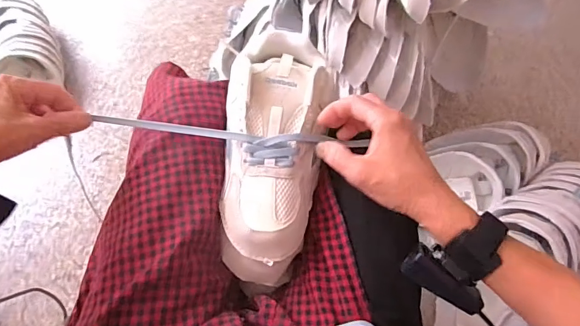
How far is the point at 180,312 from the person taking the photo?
1.266 ft

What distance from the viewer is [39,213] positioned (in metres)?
0.836

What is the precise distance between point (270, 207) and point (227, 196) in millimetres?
55

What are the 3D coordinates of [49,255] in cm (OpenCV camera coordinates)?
(-46.3, 17.8, 79.4)

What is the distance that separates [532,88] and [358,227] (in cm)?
94.1

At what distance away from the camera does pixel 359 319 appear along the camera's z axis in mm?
378

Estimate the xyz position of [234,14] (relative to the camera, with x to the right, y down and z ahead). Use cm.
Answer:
(-12.6, -34.0, 94.1)

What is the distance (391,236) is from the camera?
416mm

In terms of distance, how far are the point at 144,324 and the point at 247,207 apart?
0.459 feet

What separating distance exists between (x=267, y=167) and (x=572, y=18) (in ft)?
4.320

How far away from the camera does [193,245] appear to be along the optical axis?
40.1 centimetres

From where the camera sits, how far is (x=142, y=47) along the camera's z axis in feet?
3.518

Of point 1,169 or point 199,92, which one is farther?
point 1,169

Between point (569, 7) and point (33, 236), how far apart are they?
159.6 centimetres

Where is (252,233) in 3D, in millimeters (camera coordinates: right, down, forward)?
(-35, 67, 392)

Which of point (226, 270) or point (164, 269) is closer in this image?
point (164, 269)

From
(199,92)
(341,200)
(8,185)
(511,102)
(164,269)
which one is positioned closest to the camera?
(164,269)

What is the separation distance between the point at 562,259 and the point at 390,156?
1.681ft

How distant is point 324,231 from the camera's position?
0.423 metres

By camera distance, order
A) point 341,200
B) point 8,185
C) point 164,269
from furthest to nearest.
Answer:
point 8,185
point 341,200
point 164,269

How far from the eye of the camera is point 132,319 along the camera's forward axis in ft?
1.217

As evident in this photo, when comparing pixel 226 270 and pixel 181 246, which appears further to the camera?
pixel 226 270

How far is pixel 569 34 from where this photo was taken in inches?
47.80
